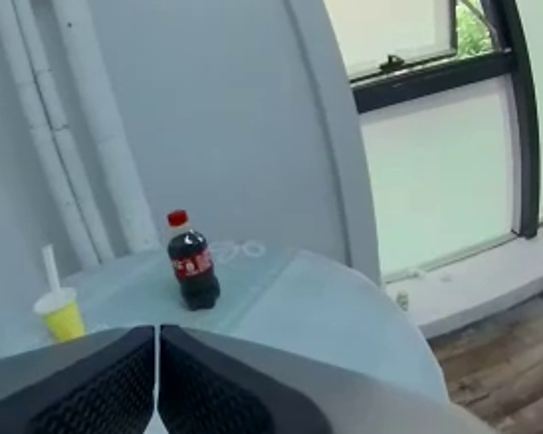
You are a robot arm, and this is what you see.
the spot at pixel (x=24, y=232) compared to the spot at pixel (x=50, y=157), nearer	the spot at pixel (x=50, y=157)
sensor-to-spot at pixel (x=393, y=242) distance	139.5 cm
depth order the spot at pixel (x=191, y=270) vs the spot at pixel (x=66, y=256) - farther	the spot at pixel (x=66, y=256)
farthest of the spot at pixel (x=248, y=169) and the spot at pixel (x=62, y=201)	the spot at pixel (x=248, y=169)
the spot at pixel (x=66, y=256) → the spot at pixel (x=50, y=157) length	44.6 cm
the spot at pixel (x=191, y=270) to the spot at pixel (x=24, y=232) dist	79.2 cm
